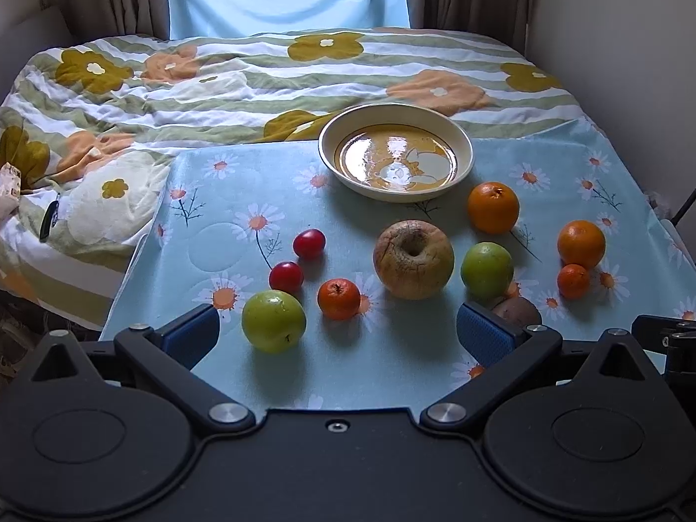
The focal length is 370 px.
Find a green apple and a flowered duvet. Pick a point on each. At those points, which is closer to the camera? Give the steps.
Green apple: pixel (273, 316), depth ≈ 28.7 cm
Flowered duvet: pixel (94, 121), depth ≈ 95.1 cm
Comparison: 28.7 < 95.1
Answer: green apple
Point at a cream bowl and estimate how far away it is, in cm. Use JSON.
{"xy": [356, 119], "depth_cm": 52.0}
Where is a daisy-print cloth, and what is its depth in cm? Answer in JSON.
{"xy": [215, 240], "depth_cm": 40.6}
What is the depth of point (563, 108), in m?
0.862
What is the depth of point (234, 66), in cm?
112.2
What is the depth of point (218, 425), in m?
0.057
